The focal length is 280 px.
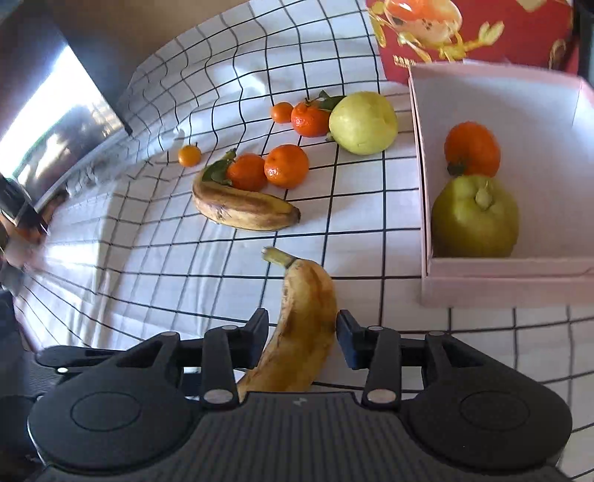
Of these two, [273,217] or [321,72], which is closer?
[273,217]

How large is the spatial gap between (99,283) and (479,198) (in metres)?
0.446

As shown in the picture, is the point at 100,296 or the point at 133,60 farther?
the point at 133,60

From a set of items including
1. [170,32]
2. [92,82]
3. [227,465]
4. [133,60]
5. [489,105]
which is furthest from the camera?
[133,60]

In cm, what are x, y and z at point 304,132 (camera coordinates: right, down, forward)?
(0.3, -12.7, 28.4)

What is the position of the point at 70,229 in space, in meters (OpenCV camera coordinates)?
(-0.482, -0.040, 0.425)

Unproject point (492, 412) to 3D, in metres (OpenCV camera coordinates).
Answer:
(0.042, 0.036, 0.042)

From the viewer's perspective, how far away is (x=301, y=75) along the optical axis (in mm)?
311

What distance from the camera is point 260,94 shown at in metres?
0.325

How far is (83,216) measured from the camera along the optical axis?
0.401 meters

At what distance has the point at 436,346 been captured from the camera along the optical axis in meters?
0.075

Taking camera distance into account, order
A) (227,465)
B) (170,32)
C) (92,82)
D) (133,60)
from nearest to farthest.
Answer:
(227,465), (92,82), (170,32), (133,60)

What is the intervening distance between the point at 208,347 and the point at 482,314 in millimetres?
164

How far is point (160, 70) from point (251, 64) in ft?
0.663

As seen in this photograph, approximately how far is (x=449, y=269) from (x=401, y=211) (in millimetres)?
100

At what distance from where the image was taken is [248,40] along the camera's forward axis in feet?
1.061

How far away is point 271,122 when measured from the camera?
345 millimetres

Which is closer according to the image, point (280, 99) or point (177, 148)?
point (280, 99)

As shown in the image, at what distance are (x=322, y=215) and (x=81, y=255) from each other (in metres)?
0.426

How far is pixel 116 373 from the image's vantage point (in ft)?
0.182

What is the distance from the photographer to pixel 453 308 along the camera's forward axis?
0.521 feet

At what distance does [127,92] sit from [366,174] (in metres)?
0.472

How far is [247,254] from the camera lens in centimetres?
24.8
